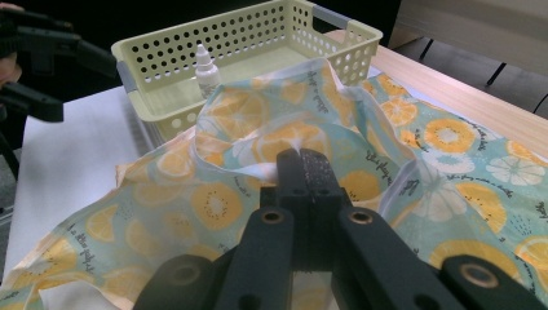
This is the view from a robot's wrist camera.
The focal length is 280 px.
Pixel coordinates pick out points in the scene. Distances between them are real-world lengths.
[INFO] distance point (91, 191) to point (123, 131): 9.9 cm
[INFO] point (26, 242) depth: 26.0 cm
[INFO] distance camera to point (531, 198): 23.4 cm
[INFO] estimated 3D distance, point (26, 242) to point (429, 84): 53.3 cm
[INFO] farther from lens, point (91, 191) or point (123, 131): Point (123, 131)
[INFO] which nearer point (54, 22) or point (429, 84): Point (54, 22)
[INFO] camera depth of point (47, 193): 30.2 cm
